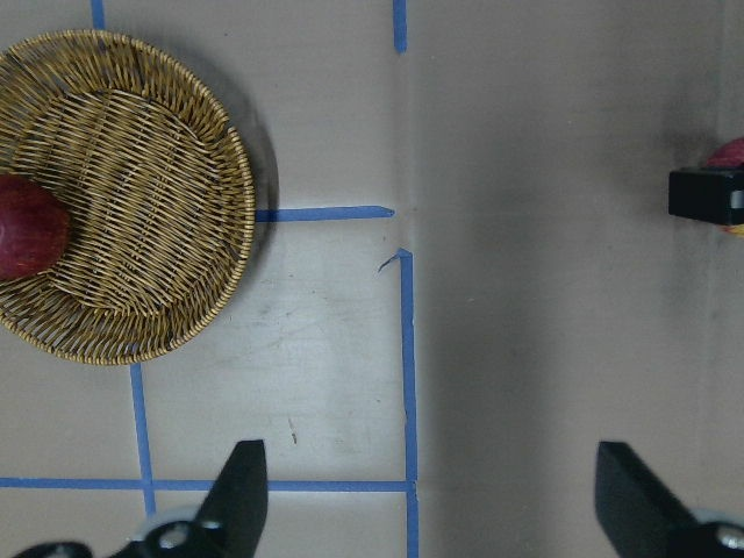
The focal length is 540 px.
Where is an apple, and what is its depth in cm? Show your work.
Position in the image: (35, 220)
Opposite edges: (34, 183), (34, 273)
Size in the image = 273 − 183 = 90 px
Physical size ≈ 6.9 cm
Depth = focal length × physical size ÷ size in the image = 540 × 6.9 ÷ 90 = 41.4 cm
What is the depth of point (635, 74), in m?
0.397
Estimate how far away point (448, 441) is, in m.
0.455
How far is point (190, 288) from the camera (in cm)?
43.7
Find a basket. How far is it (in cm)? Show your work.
Position in the image: (107, 122)
Opposite edges: (127, 36), (127, 363)
Size in the image = 363 − 36 = 327 px
Physical size ≈ 24.0 cm
Depth = focal length × physical size ÷ size in the image = 540 × 24.0 ÷ 327 = 39.6 cm
